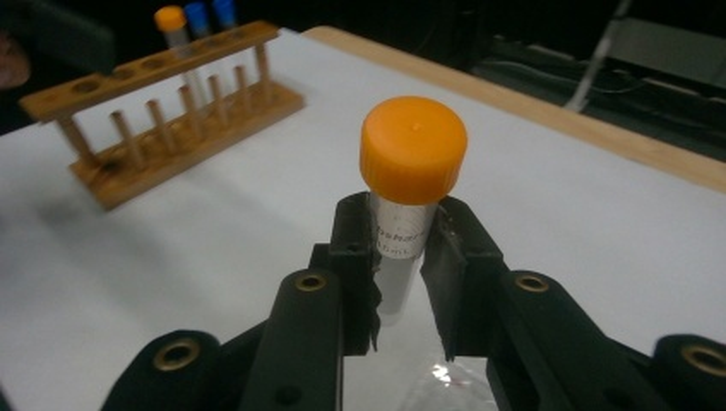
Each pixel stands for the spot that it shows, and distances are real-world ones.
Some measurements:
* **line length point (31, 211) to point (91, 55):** 21 cm.
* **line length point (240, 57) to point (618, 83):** 192 cm.
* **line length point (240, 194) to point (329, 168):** 9 cm.
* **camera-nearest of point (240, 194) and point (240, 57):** Point (240, 194).
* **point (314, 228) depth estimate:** 32 cm.
